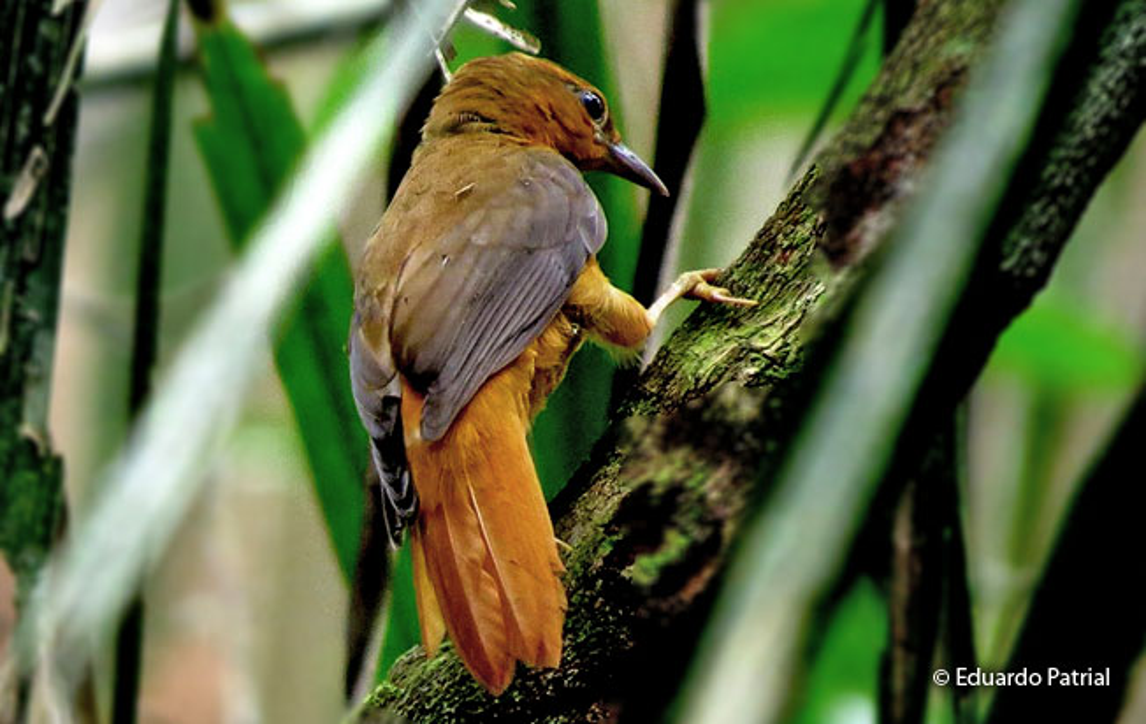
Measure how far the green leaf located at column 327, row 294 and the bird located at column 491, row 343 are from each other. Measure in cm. 8.5
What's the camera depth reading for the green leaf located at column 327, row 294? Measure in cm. 54.3
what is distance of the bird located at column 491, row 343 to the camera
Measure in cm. 47.7
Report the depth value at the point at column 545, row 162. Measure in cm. 51.2
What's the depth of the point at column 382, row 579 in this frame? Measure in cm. 51.0
